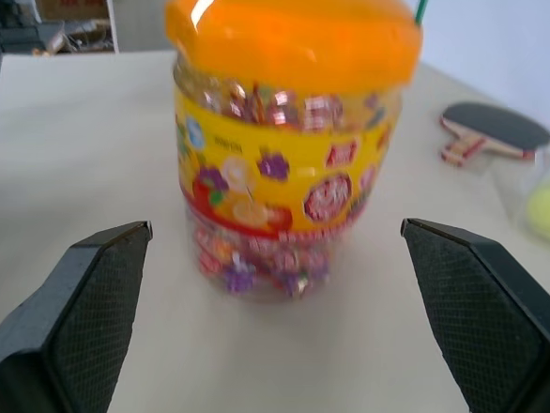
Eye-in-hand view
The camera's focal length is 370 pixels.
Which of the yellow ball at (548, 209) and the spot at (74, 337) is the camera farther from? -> yellow ball at (548, 209)
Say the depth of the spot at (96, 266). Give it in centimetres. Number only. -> 6.8
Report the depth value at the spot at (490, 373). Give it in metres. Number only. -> 0.068
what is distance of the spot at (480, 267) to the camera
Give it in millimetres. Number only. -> 72
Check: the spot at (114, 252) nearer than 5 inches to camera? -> yep
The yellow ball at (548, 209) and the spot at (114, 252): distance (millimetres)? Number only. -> 402
